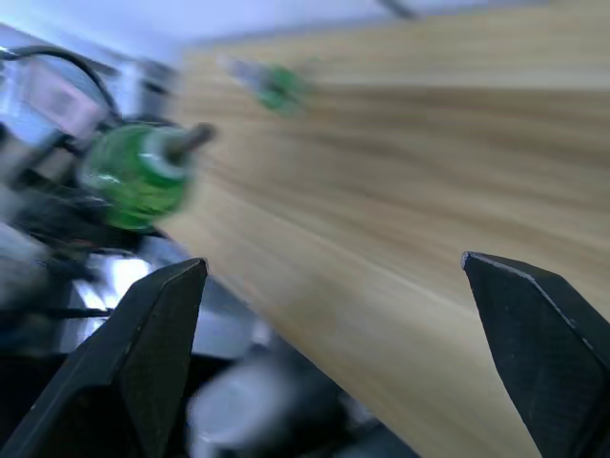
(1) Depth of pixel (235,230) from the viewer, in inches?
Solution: 19.1 inches
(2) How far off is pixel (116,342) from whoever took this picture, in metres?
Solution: 0.063 metres
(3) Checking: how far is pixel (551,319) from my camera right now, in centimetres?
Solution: 6.7 centimetres
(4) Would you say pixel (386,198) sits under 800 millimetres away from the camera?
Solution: yep
